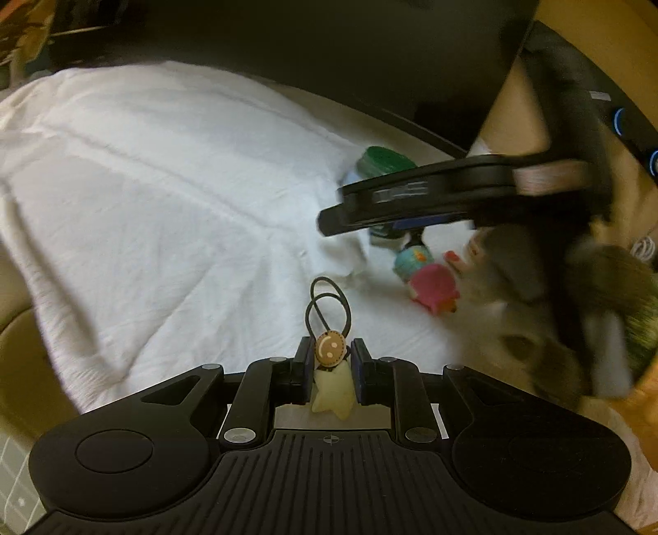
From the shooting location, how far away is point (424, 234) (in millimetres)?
370

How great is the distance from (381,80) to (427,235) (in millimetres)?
223

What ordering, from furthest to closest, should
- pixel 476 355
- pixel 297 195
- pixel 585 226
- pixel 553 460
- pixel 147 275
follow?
pixel 297 195 > pixel 476 355 > pixel 147 275 > pixel 585 226 > pixel 553 460

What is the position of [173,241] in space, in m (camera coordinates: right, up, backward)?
(-0.129, 0.025, -0.231)

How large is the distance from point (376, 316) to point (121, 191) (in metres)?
0.274

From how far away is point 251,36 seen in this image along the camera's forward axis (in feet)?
1.195

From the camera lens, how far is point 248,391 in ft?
0.259

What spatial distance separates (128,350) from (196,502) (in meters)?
0.158

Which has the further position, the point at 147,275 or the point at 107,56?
the point at 107,56

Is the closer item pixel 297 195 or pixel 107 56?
pixel 297 195

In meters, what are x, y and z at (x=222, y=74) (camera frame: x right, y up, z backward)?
(-0.178, 0.327, -0.411)

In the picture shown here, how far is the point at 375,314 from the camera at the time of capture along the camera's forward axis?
25.1 centimetres

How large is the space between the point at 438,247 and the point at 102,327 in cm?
35.4

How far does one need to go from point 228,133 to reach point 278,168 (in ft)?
0.301

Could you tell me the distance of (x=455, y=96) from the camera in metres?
0.338

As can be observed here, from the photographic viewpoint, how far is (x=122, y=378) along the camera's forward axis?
145mm

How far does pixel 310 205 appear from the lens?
284 millimetres

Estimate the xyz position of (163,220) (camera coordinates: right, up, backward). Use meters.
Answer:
(-0.147, 0.045, -0.243)

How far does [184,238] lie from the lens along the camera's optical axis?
23.7 centimetres

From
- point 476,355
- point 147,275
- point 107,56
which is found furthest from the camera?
point 107,56

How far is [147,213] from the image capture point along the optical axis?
24.2 cm

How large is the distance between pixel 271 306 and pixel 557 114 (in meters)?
0.216
